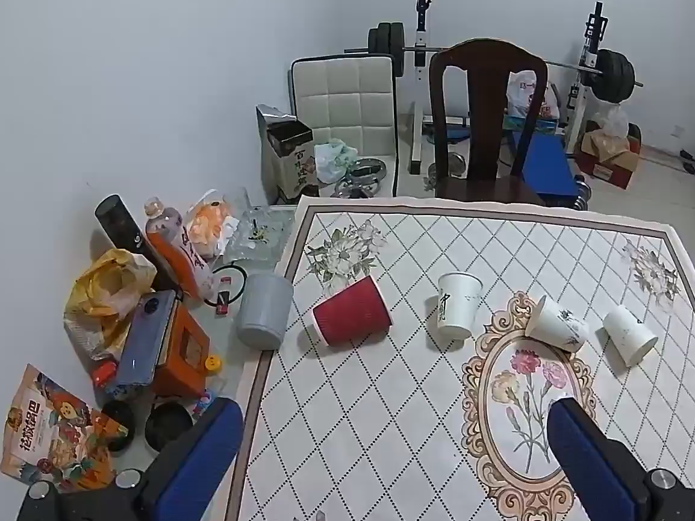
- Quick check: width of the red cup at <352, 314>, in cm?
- 7.3cm.
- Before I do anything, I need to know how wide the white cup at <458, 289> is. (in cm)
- 6.2cm.
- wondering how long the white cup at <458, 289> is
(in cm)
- 10.0cm.
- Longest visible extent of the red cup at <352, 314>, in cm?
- 10.5cm.
